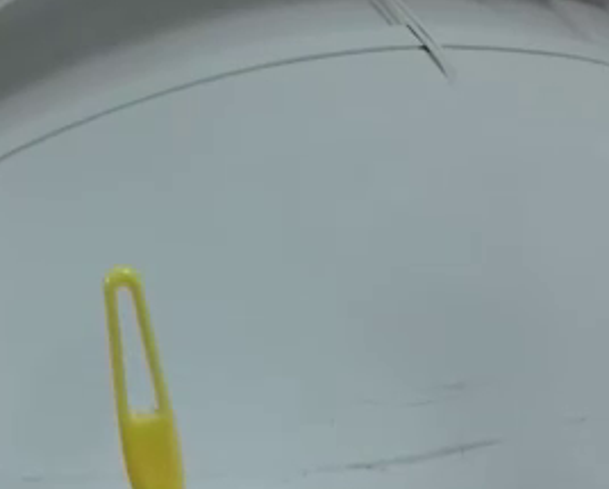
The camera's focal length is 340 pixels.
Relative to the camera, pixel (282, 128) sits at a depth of 1005 millimeters.
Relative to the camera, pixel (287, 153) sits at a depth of 957 millimeters.
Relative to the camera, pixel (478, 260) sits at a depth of 832 millimeters.
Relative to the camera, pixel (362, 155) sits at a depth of 963 millimeters.
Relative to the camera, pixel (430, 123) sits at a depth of 1034 millimeters.
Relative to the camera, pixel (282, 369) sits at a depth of 680 millimeters.
